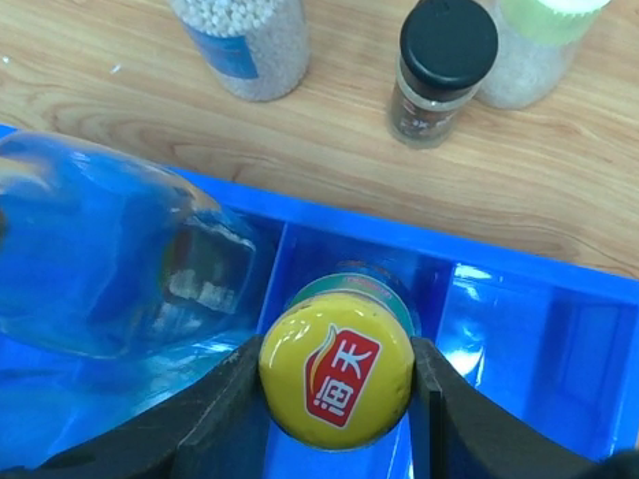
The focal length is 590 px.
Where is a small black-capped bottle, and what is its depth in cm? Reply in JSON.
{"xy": [448, 43], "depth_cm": 24.1}
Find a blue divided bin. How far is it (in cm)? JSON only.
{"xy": [541, 326], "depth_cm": 33.9}
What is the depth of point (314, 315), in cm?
12.4
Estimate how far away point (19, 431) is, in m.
0.14
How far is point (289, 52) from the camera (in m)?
0.30
